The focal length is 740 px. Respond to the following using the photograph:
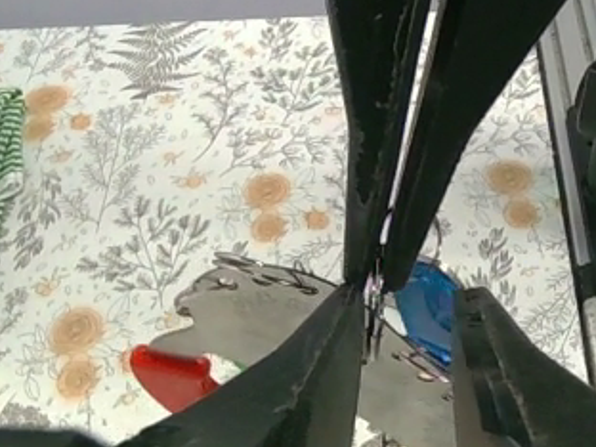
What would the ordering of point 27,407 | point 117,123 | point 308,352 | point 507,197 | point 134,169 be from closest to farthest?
point 308,352
point 27,407
point 507,197
point 134,169
point 117,123

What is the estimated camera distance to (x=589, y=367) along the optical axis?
0.49 metres

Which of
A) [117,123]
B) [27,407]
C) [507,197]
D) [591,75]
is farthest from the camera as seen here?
[117,123]

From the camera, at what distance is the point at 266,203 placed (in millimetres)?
626

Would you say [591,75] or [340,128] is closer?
[591,75]

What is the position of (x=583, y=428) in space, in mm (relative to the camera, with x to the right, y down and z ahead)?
(30, 21, 74)

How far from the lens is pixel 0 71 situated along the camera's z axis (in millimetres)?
801

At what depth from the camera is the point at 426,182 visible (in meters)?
0.12

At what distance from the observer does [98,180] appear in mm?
675

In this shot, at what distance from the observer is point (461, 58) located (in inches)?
4.17

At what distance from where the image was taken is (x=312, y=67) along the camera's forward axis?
2.400 feet

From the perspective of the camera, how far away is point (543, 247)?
1.805 ft

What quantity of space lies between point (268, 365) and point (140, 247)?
53.1 centimetres

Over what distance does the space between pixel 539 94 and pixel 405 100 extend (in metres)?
0.59

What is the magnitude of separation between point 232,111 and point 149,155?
8.5 centimetres

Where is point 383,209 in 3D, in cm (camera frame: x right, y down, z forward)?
(1.5, -0.3, 13.1)

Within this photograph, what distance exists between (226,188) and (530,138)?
26.5 cm

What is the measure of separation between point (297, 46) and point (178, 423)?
27.69 inches

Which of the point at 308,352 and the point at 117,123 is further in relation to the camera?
the point at 117,123

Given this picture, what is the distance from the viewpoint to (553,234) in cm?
55.7

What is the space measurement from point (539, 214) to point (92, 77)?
46.2 cm

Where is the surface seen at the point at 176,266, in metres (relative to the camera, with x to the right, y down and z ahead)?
(-0.092, 0.033, 0.600)

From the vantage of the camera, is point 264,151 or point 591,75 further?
point 264,151
